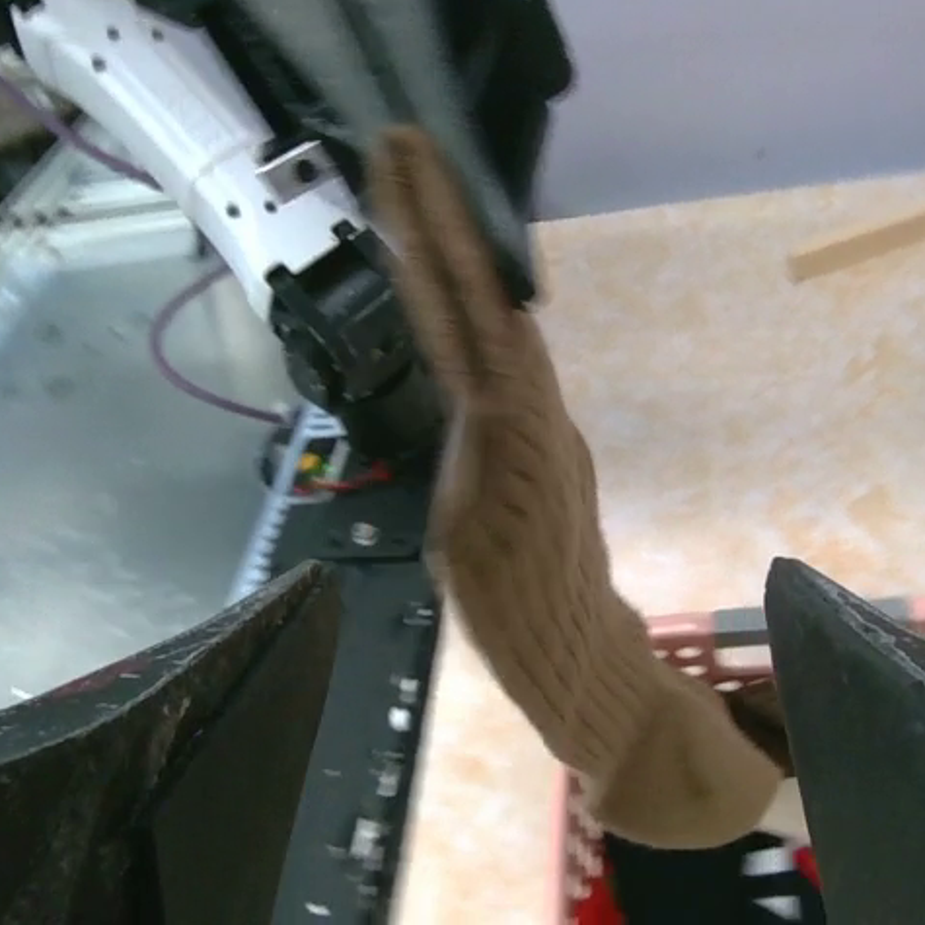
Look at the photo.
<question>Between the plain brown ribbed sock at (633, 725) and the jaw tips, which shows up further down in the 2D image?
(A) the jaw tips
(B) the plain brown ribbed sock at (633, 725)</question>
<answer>(B) the plain brown ribbed sock at (633, 725)</answer>
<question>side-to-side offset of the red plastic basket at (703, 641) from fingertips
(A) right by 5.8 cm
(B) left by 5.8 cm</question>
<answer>(A) right by 5.8 cm</answer>
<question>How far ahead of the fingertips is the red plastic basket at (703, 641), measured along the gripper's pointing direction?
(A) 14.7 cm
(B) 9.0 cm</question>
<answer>(B) 9.0 cm</answer>
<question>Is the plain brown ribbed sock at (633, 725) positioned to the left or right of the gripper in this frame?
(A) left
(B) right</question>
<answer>(B) right</answer>
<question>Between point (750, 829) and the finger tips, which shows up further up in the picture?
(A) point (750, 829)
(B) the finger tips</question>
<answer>(B) the finger tips</answer>
